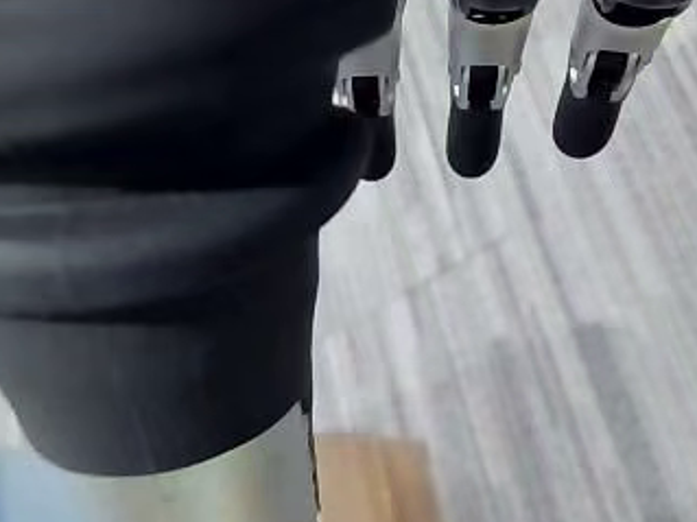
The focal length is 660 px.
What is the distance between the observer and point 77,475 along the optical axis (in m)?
0.07

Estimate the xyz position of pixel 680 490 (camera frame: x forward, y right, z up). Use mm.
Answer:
(545, 287, -198)

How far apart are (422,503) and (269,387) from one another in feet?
2.29

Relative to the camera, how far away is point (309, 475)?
7.9cm

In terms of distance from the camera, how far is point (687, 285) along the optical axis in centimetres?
58.3

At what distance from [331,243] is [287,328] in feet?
2.73

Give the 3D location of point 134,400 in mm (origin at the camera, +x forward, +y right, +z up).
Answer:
(63, -20, -13)

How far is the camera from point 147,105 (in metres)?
0.05

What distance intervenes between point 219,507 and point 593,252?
0.64 m

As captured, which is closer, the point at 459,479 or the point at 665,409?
the point at 665,409

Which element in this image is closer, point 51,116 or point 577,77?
point 51,116

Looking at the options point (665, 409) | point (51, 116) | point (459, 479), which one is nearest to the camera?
point (51, 116)

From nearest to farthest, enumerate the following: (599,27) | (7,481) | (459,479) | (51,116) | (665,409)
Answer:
1. (51,116)
2. (599,27)
3. (7,481)
4. (665,409)
5. (459,479)

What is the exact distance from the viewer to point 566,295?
656mm

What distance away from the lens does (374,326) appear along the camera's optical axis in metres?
0.82

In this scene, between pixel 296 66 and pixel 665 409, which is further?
pixel 665 409

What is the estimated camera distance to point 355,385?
32.12 inches

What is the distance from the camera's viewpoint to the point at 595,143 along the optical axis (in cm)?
16.6

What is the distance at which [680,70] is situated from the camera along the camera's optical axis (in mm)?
633

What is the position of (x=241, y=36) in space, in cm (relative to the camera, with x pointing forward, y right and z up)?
(5.2, -0.8, 1.7)

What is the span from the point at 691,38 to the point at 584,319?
28.3 centimetres

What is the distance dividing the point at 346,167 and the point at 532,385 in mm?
638
